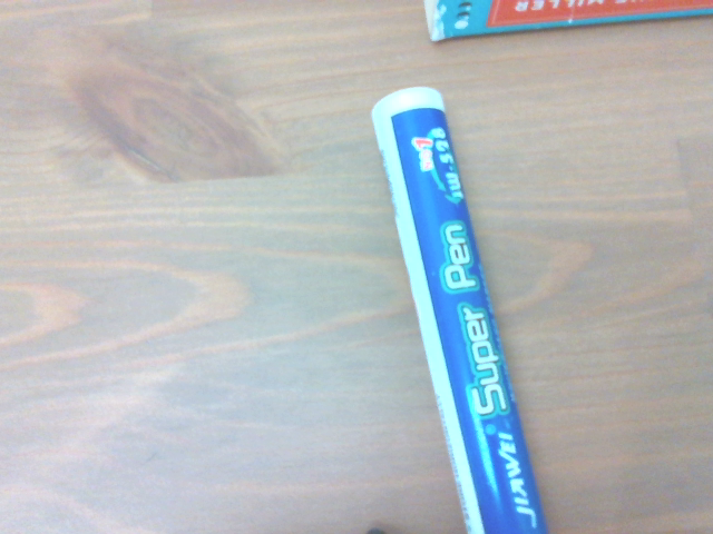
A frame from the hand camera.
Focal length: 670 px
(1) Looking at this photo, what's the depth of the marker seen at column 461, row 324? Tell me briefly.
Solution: 5.7 in, roughly.
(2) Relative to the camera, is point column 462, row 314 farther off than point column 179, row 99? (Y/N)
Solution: N
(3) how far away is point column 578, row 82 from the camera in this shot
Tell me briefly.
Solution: Approximately 6.8 in.
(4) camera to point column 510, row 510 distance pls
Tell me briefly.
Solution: Approximately 5.4 in.
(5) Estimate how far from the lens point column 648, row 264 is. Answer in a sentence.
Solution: Point column 648, row 264 sits about 6.4 in away.
